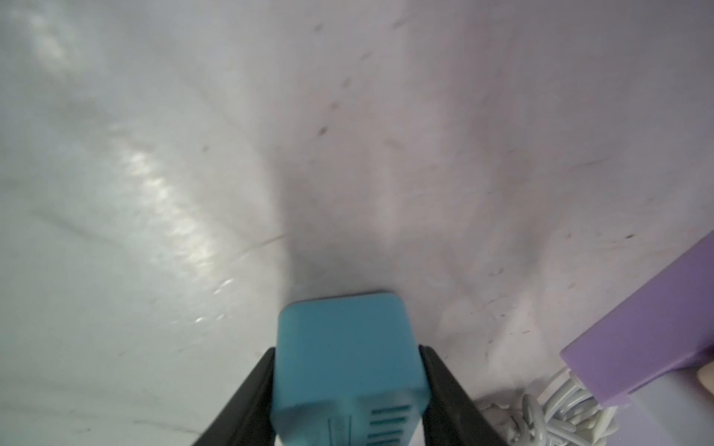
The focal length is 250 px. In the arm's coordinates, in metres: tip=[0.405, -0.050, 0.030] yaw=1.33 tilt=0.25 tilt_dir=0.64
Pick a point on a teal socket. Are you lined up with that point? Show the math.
Teal socket: pixel (344, 339)
Where the gripper would land: (353, 360)
Offset right in the image ≈ -0.003 m
Offset up in the image ≈ 0.019 m
Image right, in the arm's axes = (cos(yaw), sin(yaw)) = (cos(1.33), sin(1.33)) = (0.238, 0.971)
Image up, in the arm's axes = (-sin(yaw), cos(yaw)) = (-0.971, 0.238)
Move = offset right * image right + offset up * image up = -0.003 * (0.238, 0.971) + 0.019 * (-0.971, 0.238) = (-0.019, 0.002) m
New position = tip + move = (0.405, -0.050) + (-0.019, 0.002) = (0.386, -0.048) m
Distance to move = sqrt((-0.019)^2 + 0.002^2) = 0.019 m
Lined up (within 0.02 m)? 0.019 < 0.02, so yes
